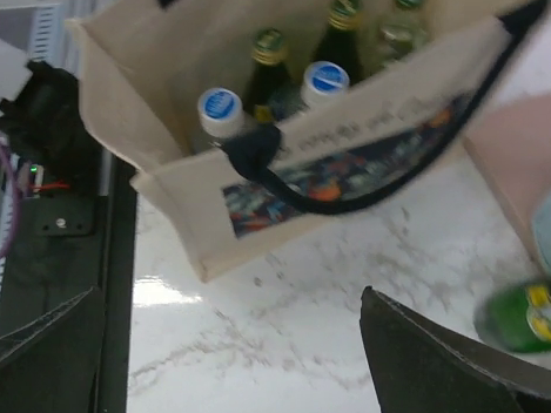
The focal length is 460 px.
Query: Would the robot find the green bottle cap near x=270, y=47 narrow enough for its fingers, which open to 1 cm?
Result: Nope.
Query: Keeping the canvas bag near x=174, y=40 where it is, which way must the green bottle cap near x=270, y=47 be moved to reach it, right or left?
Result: Left.
